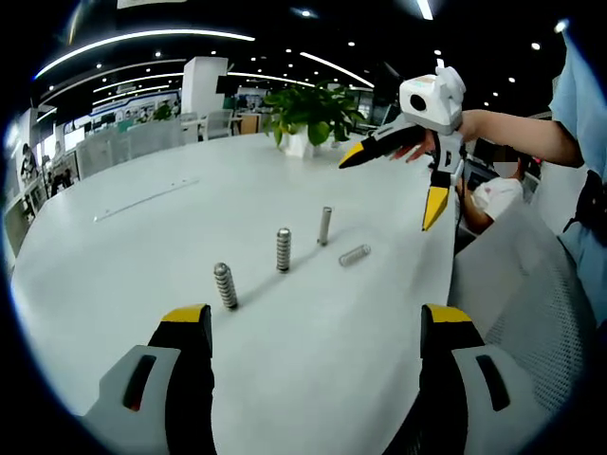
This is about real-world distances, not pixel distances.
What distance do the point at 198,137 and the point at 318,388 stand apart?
329.1 cm

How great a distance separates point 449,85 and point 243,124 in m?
4.67

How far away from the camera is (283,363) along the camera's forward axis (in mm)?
142

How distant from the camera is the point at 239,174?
20.16 inches

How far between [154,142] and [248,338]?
111.8 cm

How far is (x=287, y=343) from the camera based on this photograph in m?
0.16

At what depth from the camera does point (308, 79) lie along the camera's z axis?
5.41 metres

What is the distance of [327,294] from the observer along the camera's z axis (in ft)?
0.71

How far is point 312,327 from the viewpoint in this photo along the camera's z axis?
0.18 m

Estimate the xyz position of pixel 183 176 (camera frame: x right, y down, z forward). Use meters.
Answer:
(-0.363, -0.128, 0.477)

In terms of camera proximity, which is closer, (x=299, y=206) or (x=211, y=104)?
(x=299, y=206)

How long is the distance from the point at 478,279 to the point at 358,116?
2.051ft

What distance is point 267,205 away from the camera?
381mm

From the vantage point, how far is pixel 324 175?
0.56 m

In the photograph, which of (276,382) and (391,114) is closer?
(276,382)

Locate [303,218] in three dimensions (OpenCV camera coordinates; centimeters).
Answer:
(-1.3, -0.6, 35.2)

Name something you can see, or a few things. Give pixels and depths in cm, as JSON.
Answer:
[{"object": "white table", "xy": [313, 332], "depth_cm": 17.4}, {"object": "bare pin", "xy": [324, 227], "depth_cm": 27.8}, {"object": "loose spring", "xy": [353, 254], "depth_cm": 26.9}]

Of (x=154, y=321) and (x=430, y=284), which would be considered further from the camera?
(x=430, y=284)
